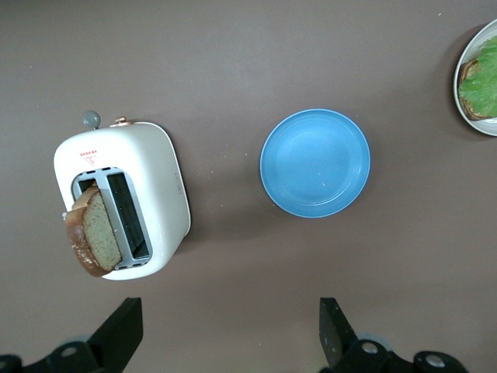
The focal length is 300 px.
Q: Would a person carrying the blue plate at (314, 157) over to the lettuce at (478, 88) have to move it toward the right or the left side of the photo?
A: Right
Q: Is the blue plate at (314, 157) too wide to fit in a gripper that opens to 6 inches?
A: Yes
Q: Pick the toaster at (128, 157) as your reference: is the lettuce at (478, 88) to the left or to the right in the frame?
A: Right
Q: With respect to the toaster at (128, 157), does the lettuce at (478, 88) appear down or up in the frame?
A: Up
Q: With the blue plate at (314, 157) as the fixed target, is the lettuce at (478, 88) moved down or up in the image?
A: Down
